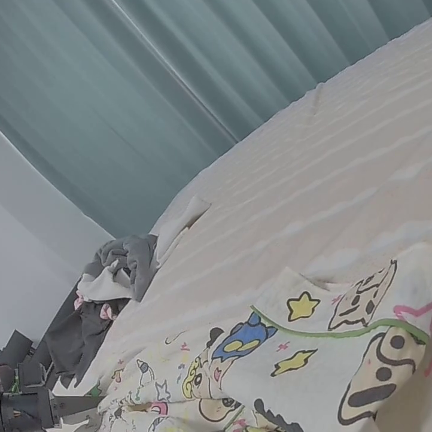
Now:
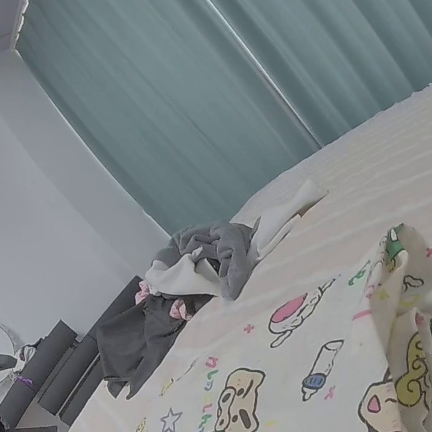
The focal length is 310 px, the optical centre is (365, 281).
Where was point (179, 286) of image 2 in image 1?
[103, 294]
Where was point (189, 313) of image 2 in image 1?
[114, 314]
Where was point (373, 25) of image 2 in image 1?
[274, 24]
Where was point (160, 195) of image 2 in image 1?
[95, 196]
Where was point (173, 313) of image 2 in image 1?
[102, 315]
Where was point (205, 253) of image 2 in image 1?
[121, 264]
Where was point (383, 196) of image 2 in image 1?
[226, 218]
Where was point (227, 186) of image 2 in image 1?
[156, 183]
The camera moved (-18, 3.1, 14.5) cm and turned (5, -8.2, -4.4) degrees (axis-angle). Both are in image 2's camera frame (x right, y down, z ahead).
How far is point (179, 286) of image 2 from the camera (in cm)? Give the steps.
In image 1: (103, 294)
Lens distortion: too large to triangulate
Depth ≈ 54.6 cm
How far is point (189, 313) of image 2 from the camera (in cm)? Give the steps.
In image 1: (114, 314)
Lens distortion: too large to triangulate
Depth ≈ 57.1 cm
